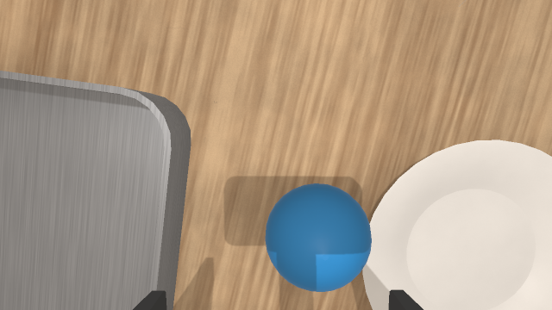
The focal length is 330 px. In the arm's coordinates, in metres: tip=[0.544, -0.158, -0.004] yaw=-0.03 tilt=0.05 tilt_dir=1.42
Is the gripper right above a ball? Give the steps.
Ball: pixel (318, 238)
Where the gripper would land: (276, 237)
Offset right in the image ~ 0.025 m
Offset up in the image ~ 0.004 m
Image right, in the arm's axes = (cos(yaw), sin(yaw)) = (cos(-0.03), sin(-0.03)) = (1.000, -0.030)
Image up, in the arm's axes = (-sin(yaw), cos(yaw)) = (0.030, 1.000)
Move = offset right * image right + offset up * image up = 0.025 * (1.000, -0.030) + 0.004 * (0.030, 1.000) = (0.025, 0.003) m
Goal = tip + move = (0.544, -0.158) + (0.025, 0.003) = (0.569, -0.155) m
Length of the move = sqrt(0.025**2 + 0.003**2) = 0.025 m
Lined up (within 0.02 m)? 0.025 >= 0.02, so no
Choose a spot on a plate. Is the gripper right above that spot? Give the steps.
Plate: pixel (467, 231)
Where the gripper would land: (276, 237)
Offset right in the image ~ 0.154 m
Offset up in the image ~ -0.016 m
Image right, in the arm's axes = (cos(yaw), sin(yaw)) = (cos(-0.03), sin(-0.03)) = (1.000, -0.030)
Image up, in the arm's axes = (-sin(yaw), cos(yaw)) = (0.030, 1.000)
Move = offset right * image right + offset up * image up = 0.154 * (1.000, -0.030) + (-0.016) * (0.030, 1.000) = (0.154, -0.021) m
Goal = tip + move = (0.544, -0.158) + (0.154, -0.021) = (0.698, -0.179) m
Length of the move = sqrt(0.154**2 + (-0.021)**2) = 0.155 m
Lined up (within 0.02 m)? 0.155 >= 0.02, so no
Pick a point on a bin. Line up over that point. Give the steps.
Bin: pixel (88, 194)
Where the gripper would land: (276, 237)
Offset right in the image ~ -0.149 m
Offset up in the image ~ 0.017 m
Image right, in the arm's axes = (cos(yaw), sin(yaw)) = (cos(-0.03), sin(-0.03)) = (1.000, -0.030)
Image up, in the arm's axes = (-sin(yaw), cos(yaw)) = (0.030, 1.000)
Move = offset right * image right + offset up * image up = -0.149 * (1.000, -0.030) + 0.017 * (0.030, 1.000) = (-0.148, 0.021) m
Goal = tip + move = (0.544, -0.158) + (-0.148, 0.021) = (0.396, -0.137) m
Length of the move = sqrt((-0.148)**2 + 0.021**2) = 0.149 m
Lined up before moving (within 0.02 m)? 0.149 >= 0.02, so no
